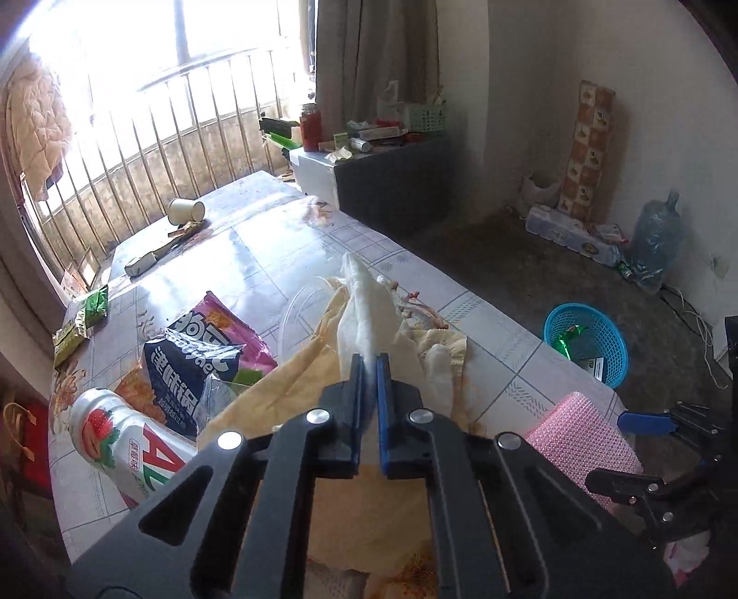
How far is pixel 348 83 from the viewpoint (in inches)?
38.10

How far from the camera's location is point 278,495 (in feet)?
0.154

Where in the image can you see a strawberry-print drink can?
(125, 443)

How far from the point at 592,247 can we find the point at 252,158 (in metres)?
2.263

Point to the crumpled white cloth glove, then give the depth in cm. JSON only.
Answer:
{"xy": [367, 314], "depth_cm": 15.0}

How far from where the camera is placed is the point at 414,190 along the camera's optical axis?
3.587ft

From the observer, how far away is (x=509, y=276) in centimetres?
101.5

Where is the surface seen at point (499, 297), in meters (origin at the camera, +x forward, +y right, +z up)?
(0.942, 0.453, -0.013)

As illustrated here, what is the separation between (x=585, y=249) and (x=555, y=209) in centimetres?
28.9

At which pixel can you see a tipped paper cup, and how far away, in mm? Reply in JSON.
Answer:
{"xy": [185, 211], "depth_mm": 561}

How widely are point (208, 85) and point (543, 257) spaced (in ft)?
7.386

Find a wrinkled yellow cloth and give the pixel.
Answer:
(282, 392)

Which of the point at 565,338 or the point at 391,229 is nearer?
the point at 565,338

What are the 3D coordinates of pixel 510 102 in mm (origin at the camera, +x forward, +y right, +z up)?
(954, 627, 867)

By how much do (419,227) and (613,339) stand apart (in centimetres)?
92.7

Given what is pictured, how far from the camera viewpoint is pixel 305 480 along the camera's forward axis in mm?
54

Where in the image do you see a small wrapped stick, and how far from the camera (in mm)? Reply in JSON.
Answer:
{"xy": [143, 263], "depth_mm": 414}

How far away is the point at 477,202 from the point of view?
1.247 meters

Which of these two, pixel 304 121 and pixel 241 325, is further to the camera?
pixel 304 121

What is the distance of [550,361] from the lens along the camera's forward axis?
221 millimetres

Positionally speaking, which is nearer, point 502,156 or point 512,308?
point 512,308

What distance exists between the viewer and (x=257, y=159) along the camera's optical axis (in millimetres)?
1875

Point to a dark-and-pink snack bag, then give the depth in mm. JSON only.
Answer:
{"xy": [203, 355], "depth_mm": 183}
